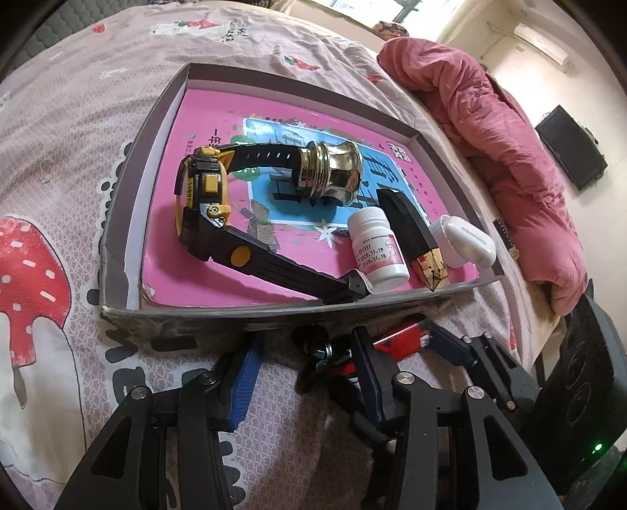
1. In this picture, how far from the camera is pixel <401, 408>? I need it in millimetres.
About 67 millimetres
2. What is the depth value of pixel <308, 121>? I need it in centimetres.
About 20.7 centimetres
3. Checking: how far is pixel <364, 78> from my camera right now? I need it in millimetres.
About 411 millimetres
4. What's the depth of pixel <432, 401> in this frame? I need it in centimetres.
About 6.3 centimetres
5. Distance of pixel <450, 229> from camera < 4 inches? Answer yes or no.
No
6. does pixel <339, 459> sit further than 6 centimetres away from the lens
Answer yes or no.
Yes
